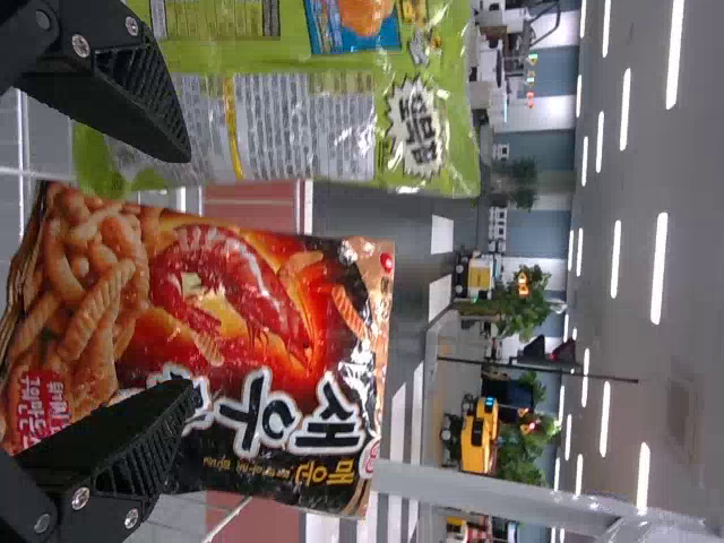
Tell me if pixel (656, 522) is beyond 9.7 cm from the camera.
yes
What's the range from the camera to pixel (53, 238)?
20 cm
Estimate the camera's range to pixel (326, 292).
23 cm
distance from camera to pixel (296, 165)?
24 cm
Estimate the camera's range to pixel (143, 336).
22 cm
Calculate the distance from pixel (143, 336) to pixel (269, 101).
13 cm
